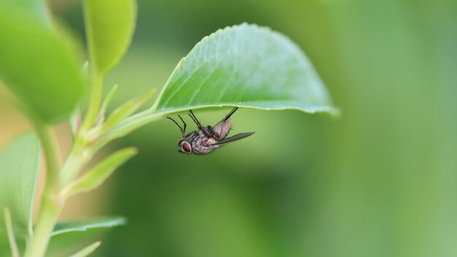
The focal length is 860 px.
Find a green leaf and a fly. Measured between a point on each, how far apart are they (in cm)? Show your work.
Green leaf: at (245, 74), depth: about 8.7 cm
Fly: at (207, 135), depth: about 10.6 cm
Difference across the image: about 0.8 cm
Depth difference = 10.6 - 8.7 = 1.9 cm
Straight-line distance = sqrt(difference across the image^2 + depth difference^2) = sqrt(0.8^2 + 1.9^2) = 2.1 cm
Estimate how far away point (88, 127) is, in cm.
7.4
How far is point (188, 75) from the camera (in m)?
0.080
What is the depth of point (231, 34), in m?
0.083
